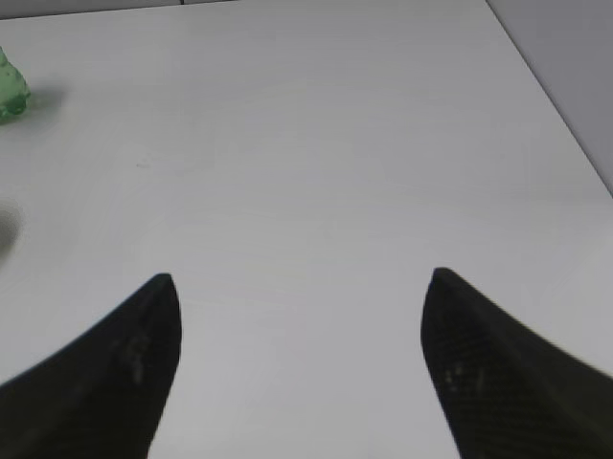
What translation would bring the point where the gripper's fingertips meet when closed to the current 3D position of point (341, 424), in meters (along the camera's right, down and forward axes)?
(0.022, 0.108, 0.176)

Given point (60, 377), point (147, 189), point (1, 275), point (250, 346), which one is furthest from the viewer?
point (147, 189)

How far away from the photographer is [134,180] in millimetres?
430

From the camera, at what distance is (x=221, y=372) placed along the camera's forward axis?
320 mm

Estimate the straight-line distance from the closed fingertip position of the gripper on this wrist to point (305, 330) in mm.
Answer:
223

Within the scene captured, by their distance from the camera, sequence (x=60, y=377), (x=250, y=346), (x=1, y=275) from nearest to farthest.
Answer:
1. (x=60, y=377)
2. (x=250, y=346)
3. (x=1, y=275)

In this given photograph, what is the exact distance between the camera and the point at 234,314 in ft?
1.133

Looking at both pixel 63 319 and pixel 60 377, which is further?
pixel 63 319

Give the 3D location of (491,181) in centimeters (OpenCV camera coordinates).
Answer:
(16.2, -2.7, 41.7)

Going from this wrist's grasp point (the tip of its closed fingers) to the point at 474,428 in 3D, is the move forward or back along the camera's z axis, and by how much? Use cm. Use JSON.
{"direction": "back", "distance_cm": 2.6}

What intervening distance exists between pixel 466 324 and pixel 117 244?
0.346 meters

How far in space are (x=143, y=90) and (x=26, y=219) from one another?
185mm

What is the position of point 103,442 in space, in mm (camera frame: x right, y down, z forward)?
(-33, 37, 75)

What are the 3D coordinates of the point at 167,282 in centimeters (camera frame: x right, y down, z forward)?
(-3.3, 1.7, 11.1)

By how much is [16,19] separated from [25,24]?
0.019 meters

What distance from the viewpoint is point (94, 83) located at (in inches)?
20.44

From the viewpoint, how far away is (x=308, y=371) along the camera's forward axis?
0.318m

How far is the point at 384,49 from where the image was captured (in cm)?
54.3

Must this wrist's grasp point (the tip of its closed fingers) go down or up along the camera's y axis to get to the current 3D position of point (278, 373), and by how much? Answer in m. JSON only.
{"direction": "down", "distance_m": 0.084}

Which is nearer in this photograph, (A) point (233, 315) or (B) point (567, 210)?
(A) point (233, 315)

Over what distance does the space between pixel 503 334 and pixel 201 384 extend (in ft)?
0.877

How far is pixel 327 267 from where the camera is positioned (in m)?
0.368

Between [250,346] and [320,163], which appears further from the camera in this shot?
[320,163]

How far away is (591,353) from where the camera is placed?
321mm

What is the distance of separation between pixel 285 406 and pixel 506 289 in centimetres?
18.2

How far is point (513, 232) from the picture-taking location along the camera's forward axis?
0.383m

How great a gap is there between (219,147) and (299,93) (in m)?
0.110
